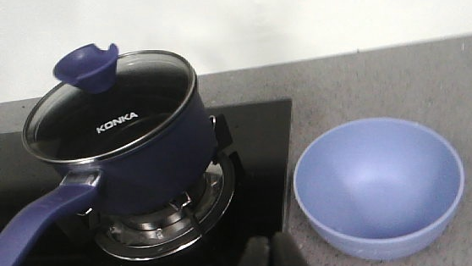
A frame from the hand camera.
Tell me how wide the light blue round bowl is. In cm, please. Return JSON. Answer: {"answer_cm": 15.0}
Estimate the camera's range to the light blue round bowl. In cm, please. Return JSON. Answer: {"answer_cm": 44.5}
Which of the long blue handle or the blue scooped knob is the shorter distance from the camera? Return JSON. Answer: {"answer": "long blue handle"}
